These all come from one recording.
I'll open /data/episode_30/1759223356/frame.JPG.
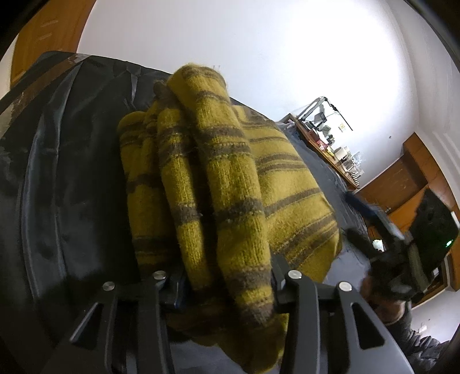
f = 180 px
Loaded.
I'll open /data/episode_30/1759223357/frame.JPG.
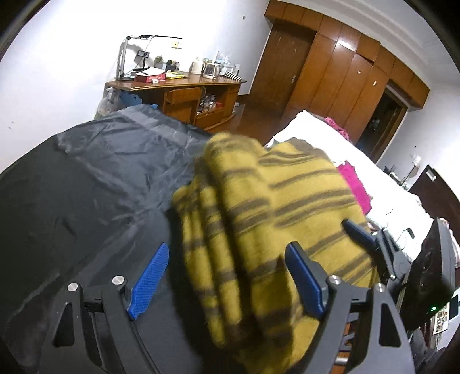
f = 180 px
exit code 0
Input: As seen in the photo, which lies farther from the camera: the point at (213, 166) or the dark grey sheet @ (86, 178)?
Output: The dark grey sheet @ (86, 178) is the farther one.
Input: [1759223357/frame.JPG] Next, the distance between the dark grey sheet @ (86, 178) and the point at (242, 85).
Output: Around 3567mm, point to point.
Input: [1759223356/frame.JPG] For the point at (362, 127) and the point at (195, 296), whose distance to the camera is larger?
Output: The point at (362, 127).
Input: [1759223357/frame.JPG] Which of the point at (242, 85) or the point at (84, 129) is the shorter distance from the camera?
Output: The point at (84, 129) sits closer.
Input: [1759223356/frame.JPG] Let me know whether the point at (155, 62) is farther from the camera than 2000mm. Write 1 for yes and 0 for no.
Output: 0
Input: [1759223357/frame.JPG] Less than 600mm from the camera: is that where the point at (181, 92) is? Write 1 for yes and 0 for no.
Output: 0
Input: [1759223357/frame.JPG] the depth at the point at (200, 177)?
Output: The point at (200, 177) sits about 187mm away.
